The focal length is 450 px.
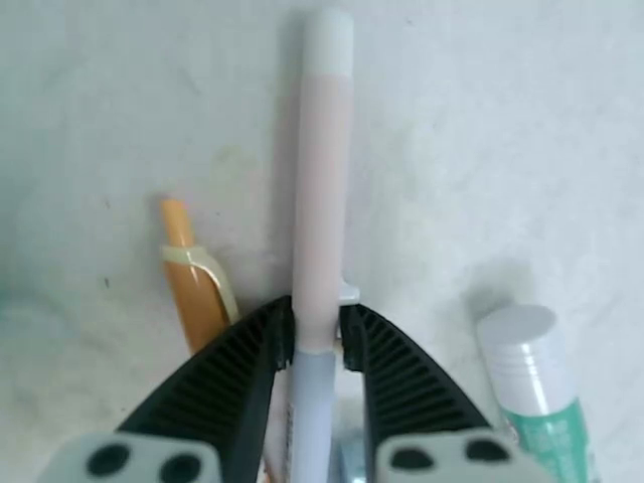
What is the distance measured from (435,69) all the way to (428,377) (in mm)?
71

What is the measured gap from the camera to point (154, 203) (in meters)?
0.11

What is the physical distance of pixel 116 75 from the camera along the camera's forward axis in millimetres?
105

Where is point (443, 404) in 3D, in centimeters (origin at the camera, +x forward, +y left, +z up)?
(8.9, -2.2, -3.2)

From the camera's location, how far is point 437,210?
11.8 centimetres

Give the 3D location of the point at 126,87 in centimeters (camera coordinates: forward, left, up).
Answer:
(10.6, 4.8, 3.6)

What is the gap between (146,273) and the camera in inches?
4.62

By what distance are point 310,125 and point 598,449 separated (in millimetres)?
131

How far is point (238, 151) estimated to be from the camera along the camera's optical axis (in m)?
0.11

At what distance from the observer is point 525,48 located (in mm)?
109

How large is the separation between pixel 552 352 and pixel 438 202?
1.77 inches

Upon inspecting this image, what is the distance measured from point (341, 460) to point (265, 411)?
4.5cm

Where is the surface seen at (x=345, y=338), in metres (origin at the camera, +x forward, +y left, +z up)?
(0.116, -0.004, -0.025)

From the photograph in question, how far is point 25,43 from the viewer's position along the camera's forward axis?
100 millimetres

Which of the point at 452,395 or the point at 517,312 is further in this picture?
the point at 517,312

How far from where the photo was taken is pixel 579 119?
0.12 meters

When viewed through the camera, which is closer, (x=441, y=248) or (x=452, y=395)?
(x=452, y=395)

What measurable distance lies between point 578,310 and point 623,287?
0.01 metres

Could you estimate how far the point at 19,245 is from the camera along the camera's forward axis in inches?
4.42

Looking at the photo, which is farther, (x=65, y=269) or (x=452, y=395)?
(x=65, y=269)

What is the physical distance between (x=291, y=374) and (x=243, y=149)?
0.203 ft
